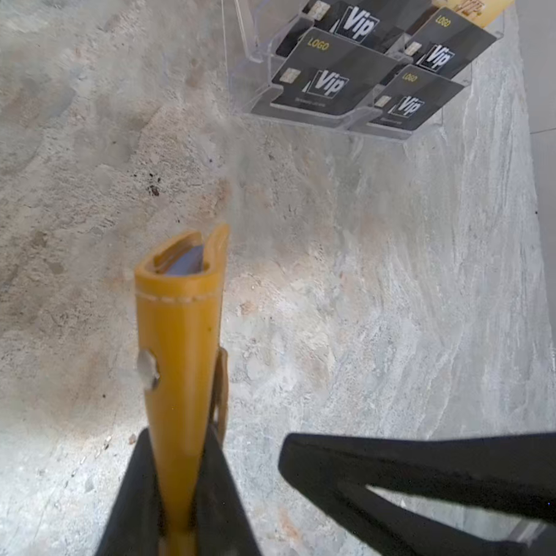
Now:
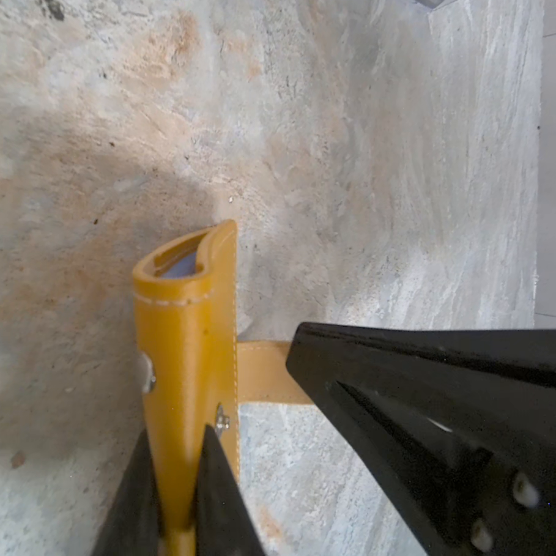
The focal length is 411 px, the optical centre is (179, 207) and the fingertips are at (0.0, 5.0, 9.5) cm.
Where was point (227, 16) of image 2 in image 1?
[248, 175]
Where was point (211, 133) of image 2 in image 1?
[239, 246]
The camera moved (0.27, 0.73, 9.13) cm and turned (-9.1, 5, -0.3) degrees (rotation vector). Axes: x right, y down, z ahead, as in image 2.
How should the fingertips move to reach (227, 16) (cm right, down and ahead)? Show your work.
Match in image 1: (248, 175)
Lens distortion: small, but non-square pixels can throw off triangulation
Estimated depth ≈ 13.9 cm
Right of the camera ≈ 1.6 cm
Down from the camera ≈ -6.1 cm
Offset = (right, down, depth) - fingertips = (1.6, -6.1, 13.9) - (0.0, 5.0, 9.5) = (1.6, -11.1, 4.4) cm
If I closed now, would that point be between the fingertips? no
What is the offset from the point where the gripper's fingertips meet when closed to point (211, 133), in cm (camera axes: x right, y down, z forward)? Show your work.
Match in image 1: (239, 246)
Lens distortion: small, but non-square pixels can throw off triangulation
Estimated depth ≈ 13.6 cm
Right of the camera ≈ 1.1 cm
Down from the camera ≈ -2.3 cm
Offset = (right, down, depth) - fingertips = (1.1, -2.3, 13.6) - (0.0, 5.0, 9.5) = (1.1, -7.3, 4.1) cm
If I closed now, would that point be between the fingertips? no
